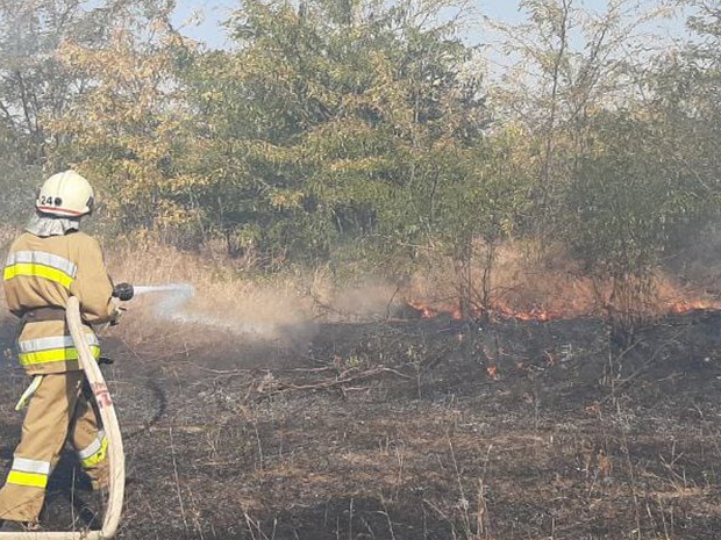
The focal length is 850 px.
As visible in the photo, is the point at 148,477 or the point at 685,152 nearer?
the point at 148,477

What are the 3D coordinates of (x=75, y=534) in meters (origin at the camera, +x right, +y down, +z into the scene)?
(-1.51, 1.41, 4.77)

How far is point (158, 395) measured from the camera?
8.16 meters

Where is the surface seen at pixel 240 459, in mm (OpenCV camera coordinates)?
(-851, 1349, 6269)

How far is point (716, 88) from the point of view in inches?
479

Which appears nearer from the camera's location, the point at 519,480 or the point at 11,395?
the point at 519,480

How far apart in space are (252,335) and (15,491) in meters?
5.24

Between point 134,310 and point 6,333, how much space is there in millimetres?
1601

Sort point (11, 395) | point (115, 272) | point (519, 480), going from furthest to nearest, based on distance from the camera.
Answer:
point (115, 272) → point (11, 395) → point (519, 480)

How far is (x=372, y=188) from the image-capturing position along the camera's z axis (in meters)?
12.0

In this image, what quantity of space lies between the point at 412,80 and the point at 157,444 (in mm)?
8521

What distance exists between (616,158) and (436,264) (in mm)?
2639

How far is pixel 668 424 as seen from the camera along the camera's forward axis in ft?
22.3

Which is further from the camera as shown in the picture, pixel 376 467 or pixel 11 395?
pixel 11 395

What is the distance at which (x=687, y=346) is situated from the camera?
27.8 ft

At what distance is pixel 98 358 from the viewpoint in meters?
5.25

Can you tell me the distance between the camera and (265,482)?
18.9 feet

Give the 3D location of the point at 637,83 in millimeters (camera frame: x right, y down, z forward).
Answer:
(4426, -2984, 13088)

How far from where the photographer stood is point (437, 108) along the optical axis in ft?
46.7

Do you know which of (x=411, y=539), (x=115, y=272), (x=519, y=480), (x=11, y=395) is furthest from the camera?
(x=115, y=272)

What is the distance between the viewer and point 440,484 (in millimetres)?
5618

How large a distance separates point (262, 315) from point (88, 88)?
6.33 meters

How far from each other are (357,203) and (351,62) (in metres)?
2.49
